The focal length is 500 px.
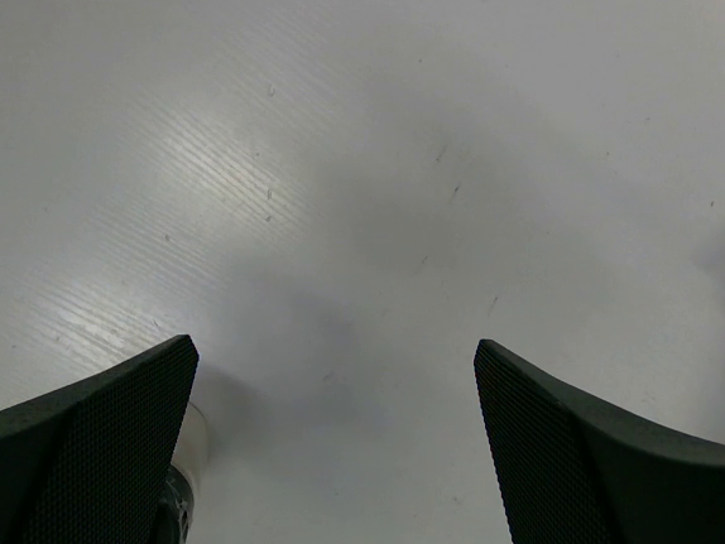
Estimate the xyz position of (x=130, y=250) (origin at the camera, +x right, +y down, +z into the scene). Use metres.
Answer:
(-0.145, -0.013, 0.305)

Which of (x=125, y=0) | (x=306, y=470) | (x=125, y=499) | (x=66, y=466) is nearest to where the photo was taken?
(x=66, y=466)

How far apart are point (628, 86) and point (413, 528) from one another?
366mm

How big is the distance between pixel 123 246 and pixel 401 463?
0.792ft

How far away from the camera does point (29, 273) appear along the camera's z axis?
293 millimetres

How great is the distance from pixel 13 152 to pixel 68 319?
0.343 ft

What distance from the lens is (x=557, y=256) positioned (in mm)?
371

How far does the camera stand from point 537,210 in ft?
1.193

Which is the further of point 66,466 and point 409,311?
point 409,311

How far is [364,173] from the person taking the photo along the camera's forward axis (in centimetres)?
33.3

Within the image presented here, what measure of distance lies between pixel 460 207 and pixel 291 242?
121 mm

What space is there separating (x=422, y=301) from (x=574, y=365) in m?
0.136

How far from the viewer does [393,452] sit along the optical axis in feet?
1.162

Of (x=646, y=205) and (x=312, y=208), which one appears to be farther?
(x=646, y=205)

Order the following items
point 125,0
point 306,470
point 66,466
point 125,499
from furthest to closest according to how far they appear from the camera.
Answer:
point 306,470, point 125,0, point 125,499, point 66,466

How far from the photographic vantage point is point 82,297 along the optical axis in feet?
0.987

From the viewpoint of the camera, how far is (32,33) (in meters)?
0.285

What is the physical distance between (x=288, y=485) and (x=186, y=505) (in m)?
0.120

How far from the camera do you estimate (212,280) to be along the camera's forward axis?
31.7 centimetres

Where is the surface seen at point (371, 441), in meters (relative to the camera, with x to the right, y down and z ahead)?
(0.007, 0.121, 0.350)

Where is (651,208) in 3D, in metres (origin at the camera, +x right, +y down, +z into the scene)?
(0.223, -0.049, 0.385)

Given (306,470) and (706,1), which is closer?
(306,470)

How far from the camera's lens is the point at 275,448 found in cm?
33.5
